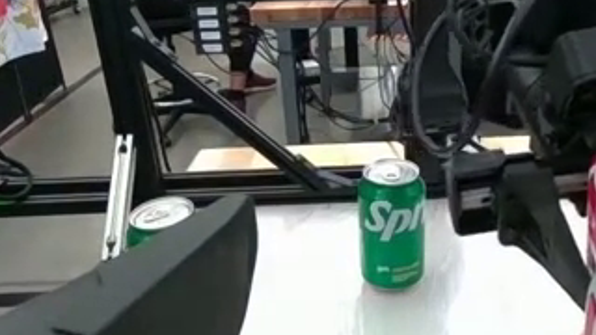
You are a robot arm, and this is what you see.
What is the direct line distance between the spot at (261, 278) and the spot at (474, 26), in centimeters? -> 39.0 cm
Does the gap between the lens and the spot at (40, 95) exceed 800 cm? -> No
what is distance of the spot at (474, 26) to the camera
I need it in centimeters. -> 42.6 cm
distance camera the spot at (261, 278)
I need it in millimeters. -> 695 mm
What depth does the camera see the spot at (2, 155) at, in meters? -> 0.931 m
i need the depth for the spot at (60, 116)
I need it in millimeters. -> 4143 mm
